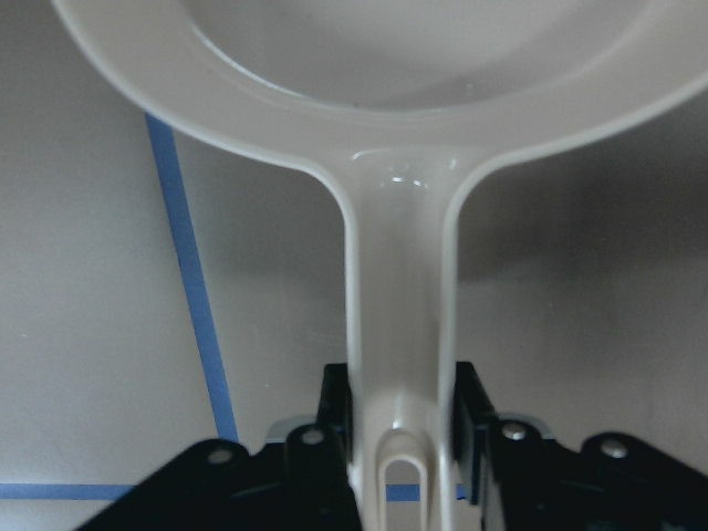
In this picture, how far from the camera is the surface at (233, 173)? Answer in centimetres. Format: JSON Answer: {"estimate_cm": 20.5}
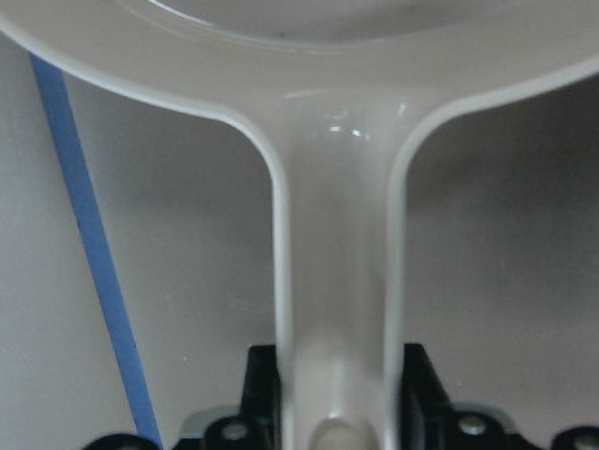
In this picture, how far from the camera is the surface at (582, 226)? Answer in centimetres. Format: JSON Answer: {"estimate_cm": 20.7}
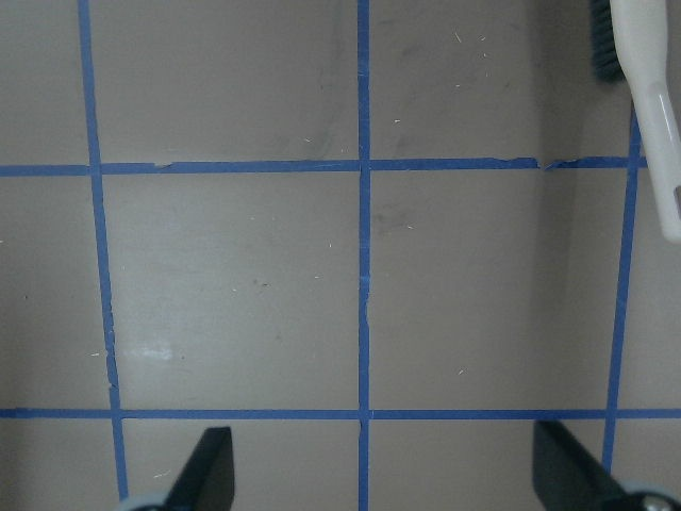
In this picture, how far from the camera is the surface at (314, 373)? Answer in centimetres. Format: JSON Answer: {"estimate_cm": 47.4}
